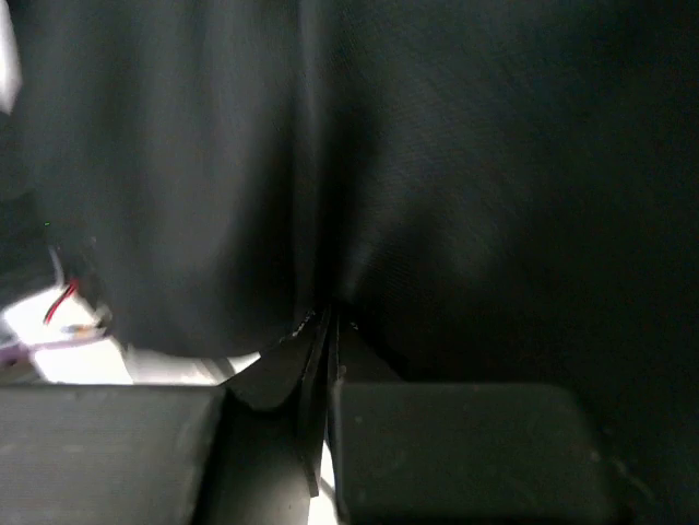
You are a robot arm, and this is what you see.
Prompt: What's the spatial distance between the point at [218, 456] and the point at [663, 25]? [cm]
Response: ~10 centimetres

Prompt: Could you check which is nearer to the camera, the point at [663, 25] or the point at [218, 456]?
Response: the point at [218, 456]

Prompt: Compared with the point at [594, 37], is the point at [430, 85] closer to the camera? Answer yes or no.
Response: no

Prompt: Depth of the point at [538, 263] from the viewer? [cm]
Response: ~10 centimetres

Prompt: which one closer to camera, the point at [71, 401] or the point at [531, 97]?
Response: the point at [71, 401]

Prompt: How far apart are the point at [538, 263] and the point at [531, 97] in real space, point to point? [cm]
Response: ~4 centimetres

